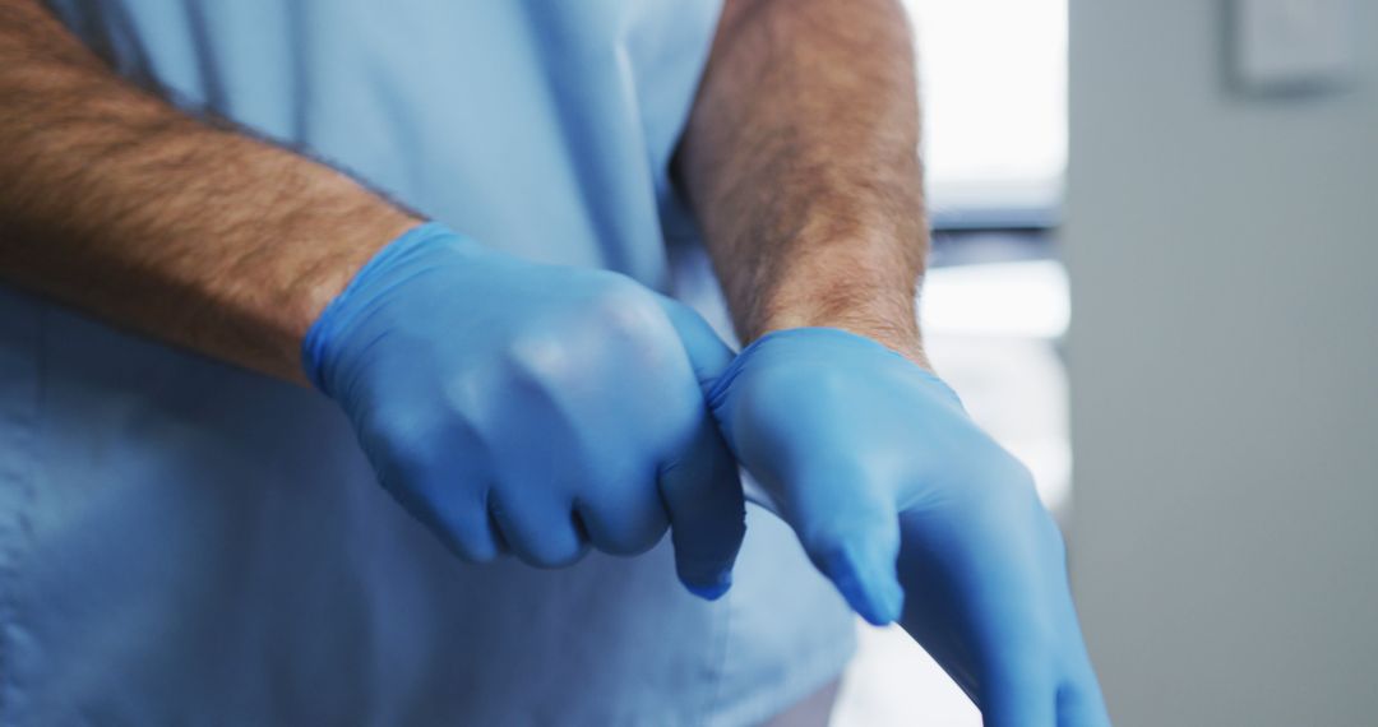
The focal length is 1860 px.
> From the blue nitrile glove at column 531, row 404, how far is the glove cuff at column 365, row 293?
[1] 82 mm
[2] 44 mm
1
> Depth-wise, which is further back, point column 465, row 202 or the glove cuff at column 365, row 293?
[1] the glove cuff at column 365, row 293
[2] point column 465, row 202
2
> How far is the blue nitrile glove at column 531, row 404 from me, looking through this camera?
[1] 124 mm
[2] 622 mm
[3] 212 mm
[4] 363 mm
2
